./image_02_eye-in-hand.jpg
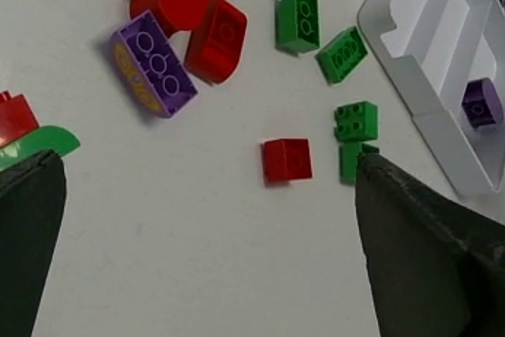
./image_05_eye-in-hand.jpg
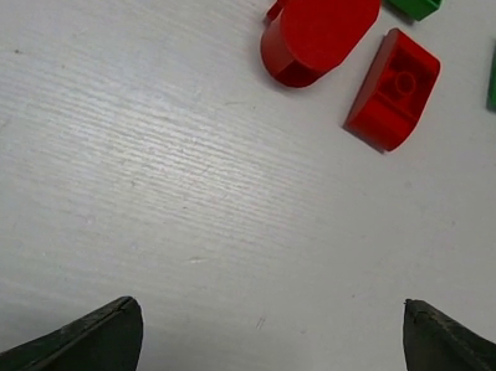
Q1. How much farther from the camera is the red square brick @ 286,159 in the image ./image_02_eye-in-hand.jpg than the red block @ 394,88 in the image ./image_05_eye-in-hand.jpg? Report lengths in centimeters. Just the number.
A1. 17.1

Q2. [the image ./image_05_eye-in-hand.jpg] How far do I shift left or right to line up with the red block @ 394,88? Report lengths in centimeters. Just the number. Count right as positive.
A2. 6.2

